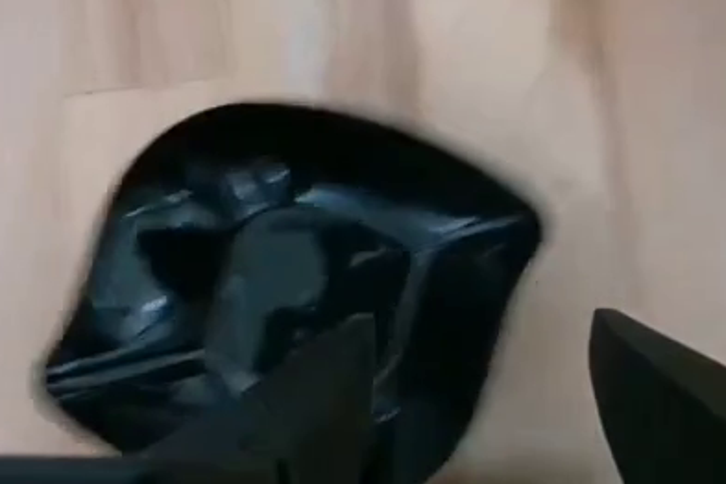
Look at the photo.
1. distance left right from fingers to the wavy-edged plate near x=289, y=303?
Something like 0.039 meters to the left.
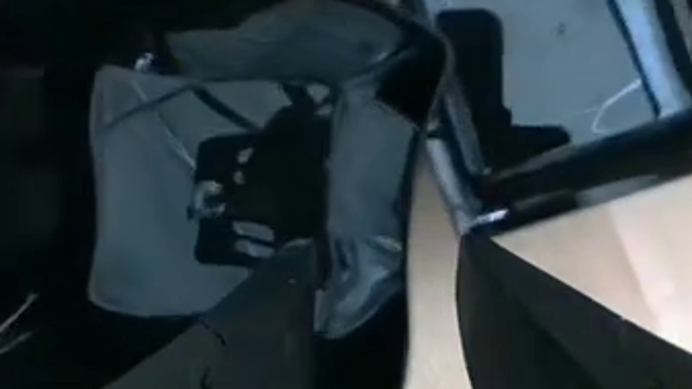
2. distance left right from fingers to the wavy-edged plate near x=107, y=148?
Something like 0.050 meters to the left.
